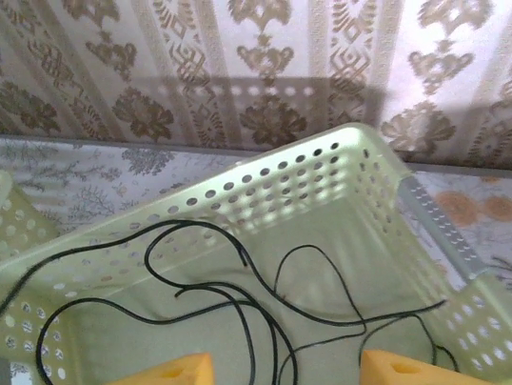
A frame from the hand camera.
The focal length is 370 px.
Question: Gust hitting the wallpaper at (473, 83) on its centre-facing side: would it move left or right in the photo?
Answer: right

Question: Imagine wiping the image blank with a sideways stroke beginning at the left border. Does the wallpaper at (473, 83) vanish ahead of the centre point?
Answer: no

